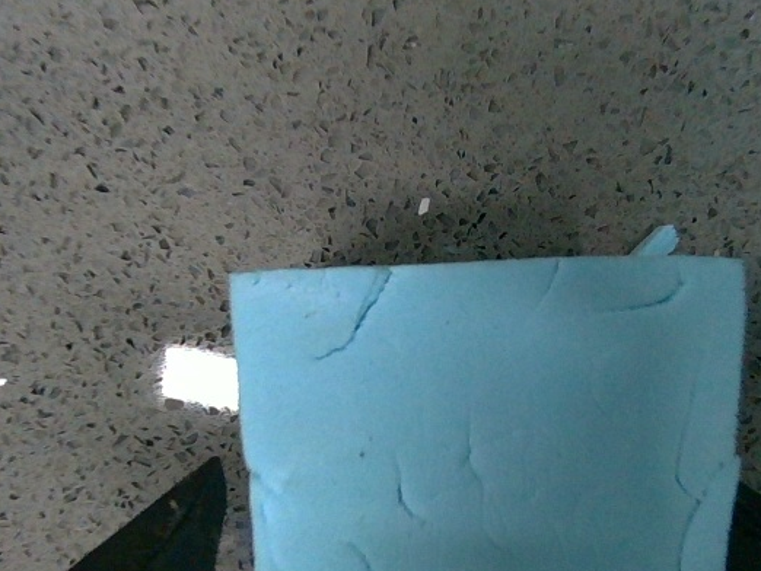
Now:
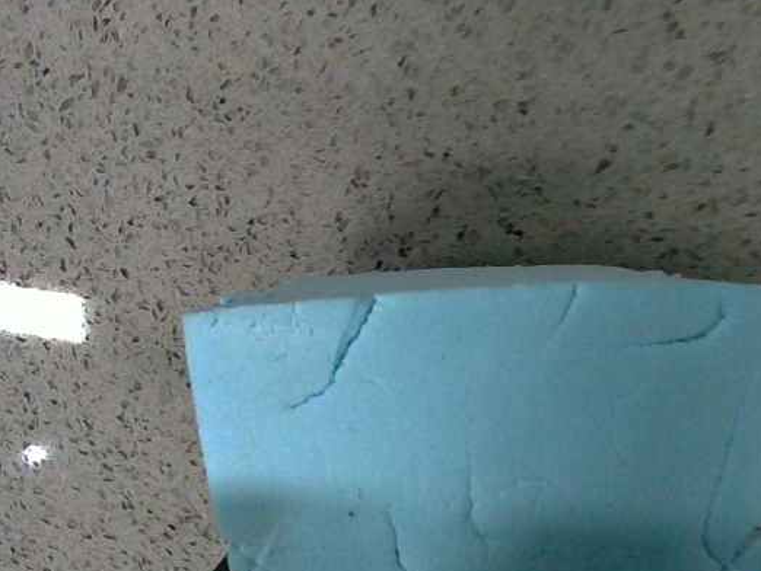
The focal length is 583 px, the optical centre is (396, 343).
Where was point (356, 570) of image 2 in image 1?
moved
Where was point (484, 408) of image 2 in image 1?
moved
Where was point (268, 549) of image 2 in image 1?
moved
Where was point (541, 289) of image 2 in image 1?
moved
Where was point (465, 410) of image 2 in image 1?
moved
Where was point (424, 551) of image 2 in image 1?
moved
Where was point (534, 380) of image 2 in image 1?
moved
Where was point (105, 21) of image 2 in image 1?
out of view
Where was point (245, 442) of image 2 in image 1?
moved
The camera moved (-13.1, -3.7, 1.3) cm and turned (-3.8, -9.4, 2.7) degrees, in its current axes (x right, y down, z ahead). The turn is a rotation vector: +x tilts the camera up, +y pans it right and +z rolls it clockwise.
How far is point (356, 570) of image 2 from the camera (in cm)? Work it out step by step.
In image 1: it moved, so can't triangulate
Depth by eye ≈ 6.1 cm
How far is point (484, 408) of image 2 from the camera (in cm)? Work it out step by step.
In image 1: it moved, so can't triangulate
Depth by eye ≈ 5.8 cm
